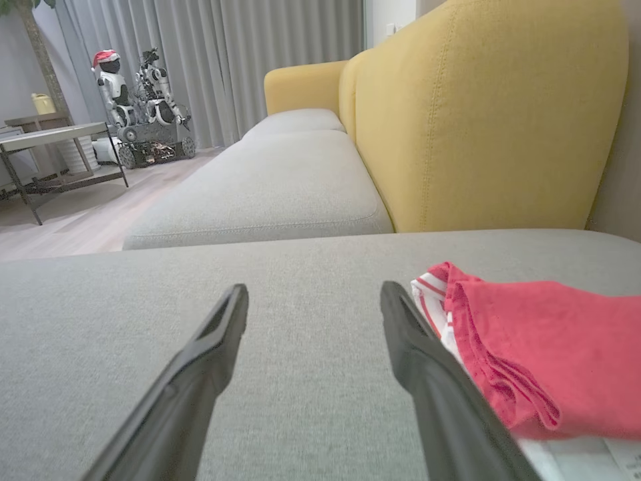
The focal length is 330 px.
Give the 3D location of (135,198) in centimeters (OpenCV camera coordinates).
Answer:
(-120.7, -27.6, 212.1)

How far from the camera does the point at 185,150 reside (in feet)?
10.634

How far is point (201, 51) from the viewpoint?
3.385 metres

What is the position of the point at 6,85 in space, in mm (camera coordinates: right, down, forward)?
(-2498, -1244, 2526)

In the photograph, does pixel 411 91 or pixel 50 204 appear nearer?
pixel 411 91

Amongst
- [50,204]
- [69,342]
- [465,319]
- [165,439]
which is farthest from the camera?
[50,204]

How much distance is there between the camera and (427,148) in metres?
0.536

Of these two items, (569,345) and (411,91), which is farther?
(411,91)

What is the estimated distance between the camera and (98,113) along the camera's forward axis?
11.359ft

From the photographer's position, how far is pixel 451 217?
22.16 inches

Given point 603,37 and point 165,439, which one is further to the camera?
point 603,37

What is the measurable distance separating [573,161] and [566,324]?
411 mm

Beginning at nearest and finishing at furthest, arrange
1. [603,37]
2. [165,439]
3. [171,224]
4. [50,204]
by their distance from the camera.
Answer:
[165,439] < [603,37] < [171,224] < [50,204]

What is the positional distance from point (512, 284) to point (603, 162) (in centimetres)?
44.0

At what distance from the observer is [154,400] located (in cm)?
6.4

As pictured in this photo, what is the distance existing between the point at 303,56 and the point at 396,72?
10.431 feet

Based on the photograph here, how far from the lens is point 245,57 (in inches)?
134.68

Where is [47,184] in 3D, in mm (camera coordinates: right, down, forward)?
(-2038, -421, 2385)

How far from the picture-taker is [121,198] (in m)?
2.151

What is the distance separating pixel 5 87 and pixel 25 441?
11.622 feet

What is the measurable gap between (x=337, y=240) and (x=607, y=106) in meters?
0.433

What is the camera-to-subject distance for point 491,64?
1.536 feet

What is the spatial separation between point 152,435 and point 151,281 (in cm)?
35.5
